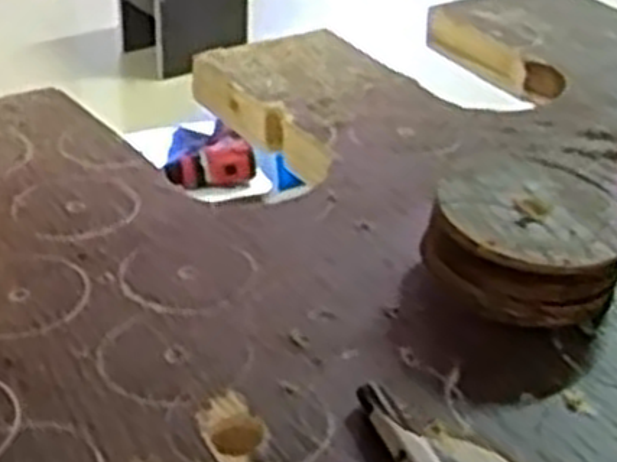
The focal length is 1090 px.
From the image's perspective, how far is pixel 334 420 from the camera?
22.8 cm

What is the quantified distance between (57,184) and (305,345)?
107 mm

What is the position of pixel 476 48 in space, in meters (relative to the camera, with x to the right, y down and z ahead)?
(0.064, -0.070, 0.420)

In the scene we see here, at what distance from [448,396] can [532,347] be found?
0.090 ft

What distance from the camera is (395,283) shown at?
0.270 meters

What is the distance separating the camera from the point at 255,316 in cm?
26.0

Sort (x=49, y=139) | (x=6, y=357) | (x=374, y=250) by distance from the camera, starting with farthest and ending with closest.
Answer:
(x=49, y=139) > (x=374, y=250) > (x=6, y=357)

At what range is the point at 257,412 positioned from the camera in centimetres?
23.1

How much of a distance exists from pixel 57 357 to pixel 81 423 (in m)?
0.025

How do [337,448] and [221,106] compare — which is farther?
[221,106]

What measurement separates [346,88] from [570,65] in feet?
0.270

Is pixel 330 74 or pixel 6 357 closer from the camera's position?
pixel 6 357

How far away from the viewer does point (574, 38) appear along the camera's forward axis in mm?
415

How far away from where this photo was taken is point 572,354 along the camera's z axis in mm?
248

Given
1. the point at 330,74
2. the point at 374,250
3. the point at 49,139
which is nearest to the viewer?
the point at 374,250

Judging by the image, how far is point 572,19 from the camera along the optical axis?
42.9cm

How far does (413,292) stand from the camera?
10.44 inches

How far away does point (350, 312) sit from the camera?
10.28 inches

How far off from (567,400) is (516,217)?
0.047 meters

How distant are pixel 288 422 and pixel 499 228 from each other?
0.223 ft

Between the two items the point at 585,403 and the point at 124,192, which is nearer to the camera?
the point at 585,403

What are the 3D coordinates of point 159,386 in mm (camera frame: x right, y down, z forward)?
(-33, 34, 238)

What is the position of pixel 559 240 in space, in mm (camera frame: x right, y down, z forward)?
(58, 2, 253)
